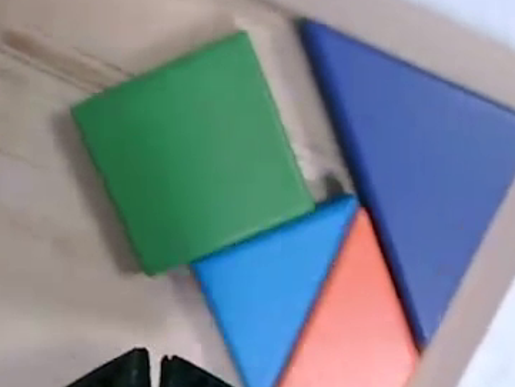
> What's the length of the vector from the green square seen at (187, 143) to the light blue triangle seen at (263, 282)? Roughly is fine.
3 centimeters
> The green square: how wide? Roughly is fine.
3 centimeters
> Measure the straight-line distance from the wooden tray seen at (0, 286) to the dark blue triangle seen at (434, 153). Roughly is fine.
9 centimeters
